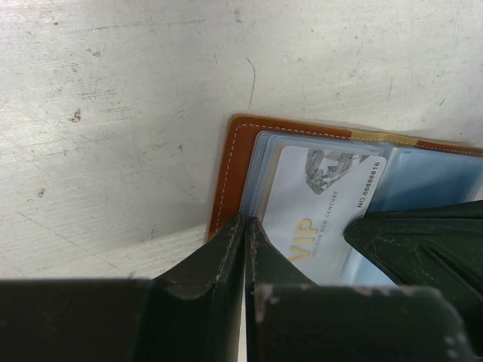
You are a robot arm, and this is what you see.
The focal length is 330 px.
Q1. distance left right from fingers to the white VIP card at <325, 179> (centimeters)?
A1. It comes to 3.7 cm right.

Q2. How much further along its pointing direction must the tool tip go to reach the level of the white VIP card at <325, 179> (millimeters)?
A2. Looks like 17 mm.

